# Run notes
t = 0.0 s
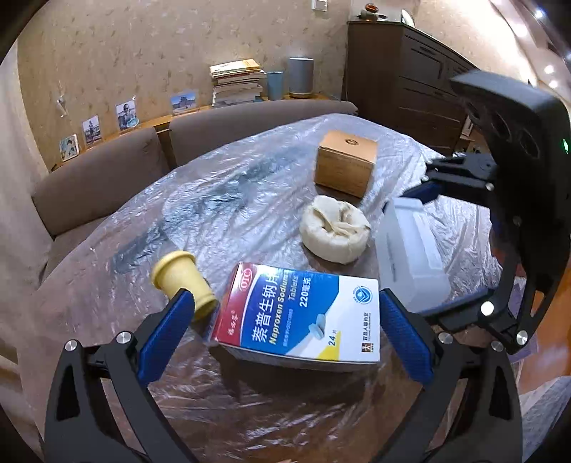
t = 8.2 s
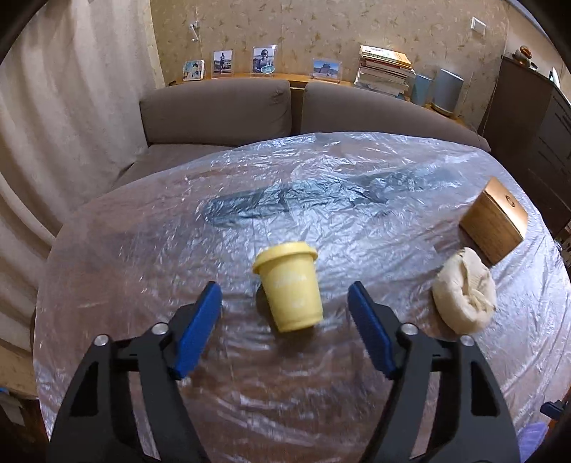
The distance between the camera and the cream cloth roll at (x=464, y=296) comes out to 10 centimeters.
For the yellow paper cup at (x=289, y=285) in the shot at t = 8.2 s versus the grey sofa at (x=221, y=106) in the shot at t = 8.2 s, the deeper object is the grey sofa.
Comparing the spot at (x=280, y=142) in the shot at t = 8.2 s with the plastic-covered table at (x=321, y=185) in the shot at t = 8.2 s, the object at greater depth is the spot at (x=280, y=142) in the shot at t = 8.2 s.
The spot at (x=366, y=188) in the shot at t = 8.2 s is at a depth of 18 centimeters.
